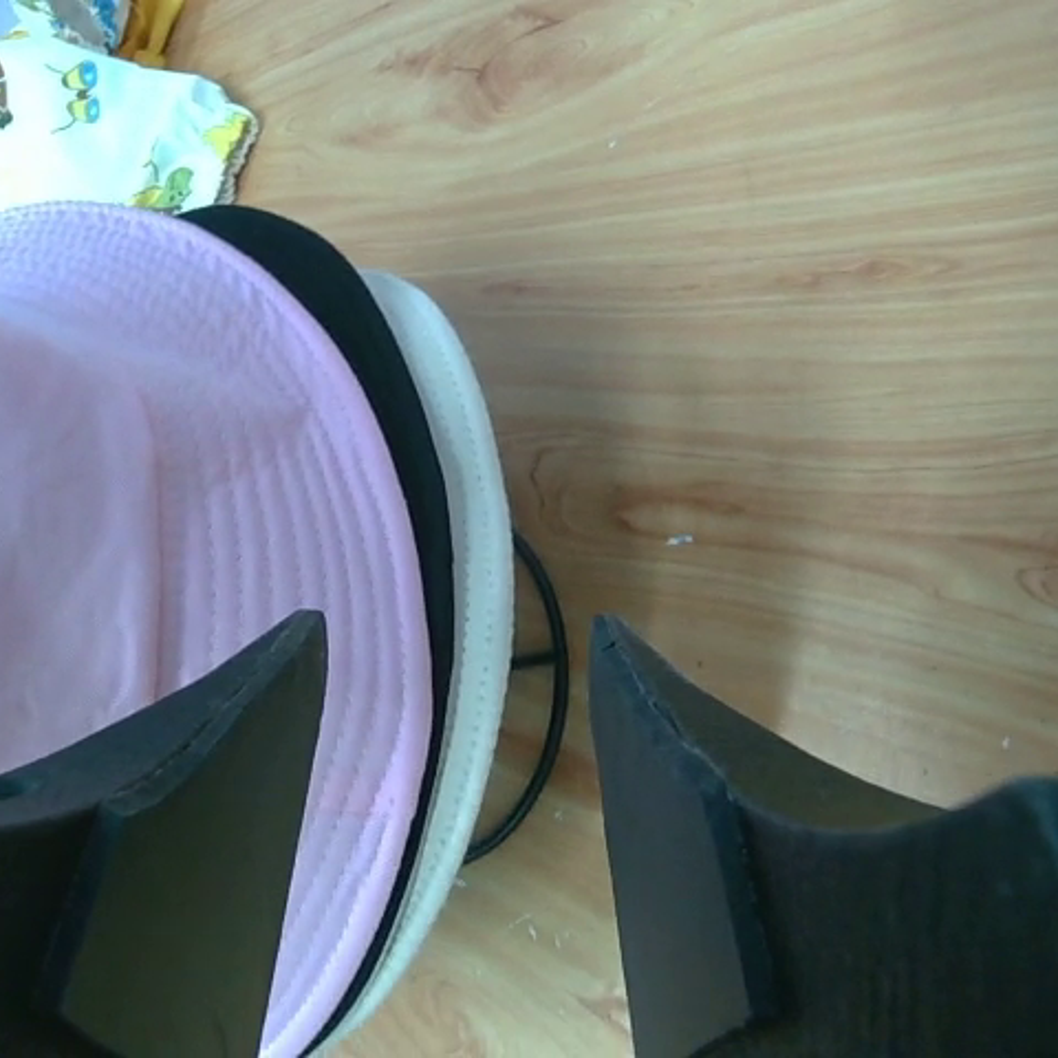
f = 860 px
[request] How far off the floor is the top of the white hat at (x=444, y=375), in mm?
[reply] 100
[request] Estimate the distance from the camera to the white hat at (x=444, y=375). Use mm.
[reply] 228
